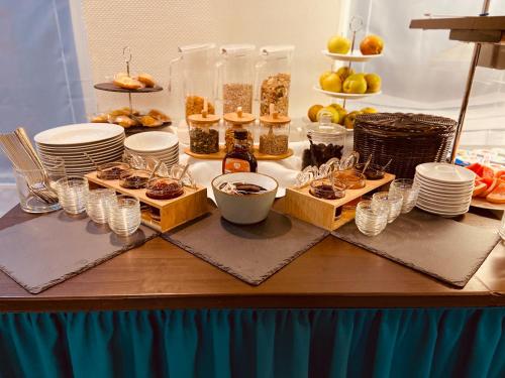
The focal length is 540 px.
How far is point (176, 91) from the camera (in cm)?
216.0
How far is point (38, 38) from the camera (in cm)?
209.6
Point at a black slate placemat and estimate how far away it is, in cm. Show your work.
Location: (429, 245)
Edges: (332, 233), (502, 247)
Size in the image = sqrt((502 - 332)^2 + (247 - 233)^2) = 171 px
Physical size: about 42.5 cm
Distance from the camera = focal length * physical size / size in the image = 540 * 42.5 / 171 = 134.2 cm
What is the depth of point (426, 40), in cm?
250.5
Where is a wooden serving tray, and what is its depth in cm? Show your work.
Location: (165, 207)
Edges: (90, 186), (207, 212)
Size in the image = sqrt((207 - 90)^2 + (212 - 186)^2) = 120 px
Physical size: about 31.1 cm
Distance from the camera = focal length * physical size / size in the image = 540 * 31.1 / 120 = 139.9 cm
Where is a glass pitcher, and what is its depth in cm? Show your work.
Location: (196, 77)
Edges: (195, 44), (197, 113)
Size in the image = sqrt((197 - 195)^2 + (113 - 44)^2) = 69 px
Physical size: about 24.0 cm
Distance from the camera = focal length * physical size / size in the image = 540 * 24.0 / 69 = 187.8 cm
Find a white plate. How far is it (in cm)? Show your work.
Location: (79, 134)
Edges: (33, 138), (123, 129)
Size in the image = sqrt((123 - 33)^2 + (138 - 129)^2) = 90 px
Physical size: about 28.0 cm
Distance from the camera = focal length * physical size / size in the image = 540 * 28.0 / 90 = 168.0 cm
